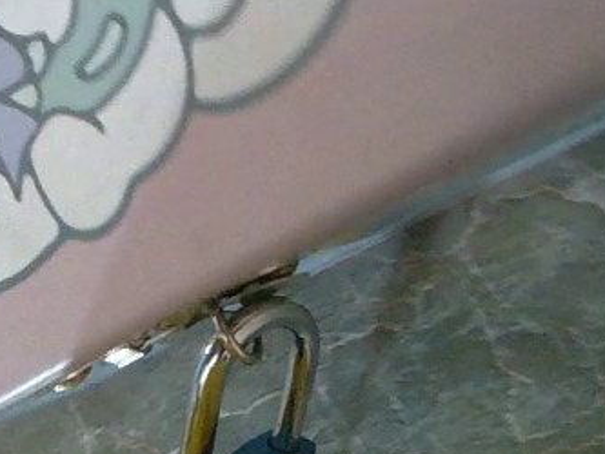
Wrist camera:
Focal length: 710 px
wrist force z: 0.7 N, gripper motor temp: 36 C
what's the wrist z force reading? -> The wrist z force reads 0.7 N.
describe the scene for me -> A pink object with a white, green and purple cartoon print fills the upper left, with a shiny edge running diagonally across the view. A padlock with a metal shackle hangs from a small ring on that edge, its dark body cut off at the bottom. Behind it is a grey-green veined surface.
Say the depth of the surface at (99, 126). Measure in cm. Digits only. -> 5.7
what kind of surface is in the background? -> Grey-green marble-patterned surface
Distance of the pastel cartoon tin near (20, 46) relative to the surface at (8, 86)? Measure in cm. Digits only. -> 0.4
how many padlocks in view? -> One
